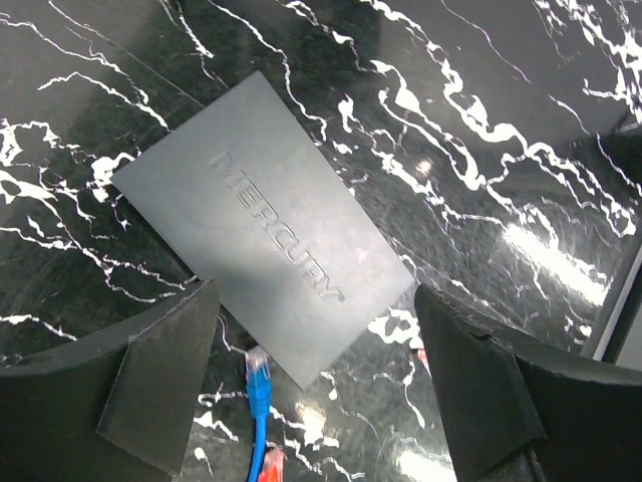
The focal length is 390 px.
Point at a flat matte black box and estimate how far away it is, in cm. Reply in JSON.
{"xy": [266, 226], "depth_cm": 22.1}
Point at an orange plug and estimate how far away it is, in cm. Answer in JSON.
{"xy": [271, 464], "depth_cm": 24.0}
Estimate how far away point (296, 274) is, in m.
0.227
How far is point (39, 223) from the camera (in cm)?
20.6
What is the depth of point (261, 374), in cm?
23.4
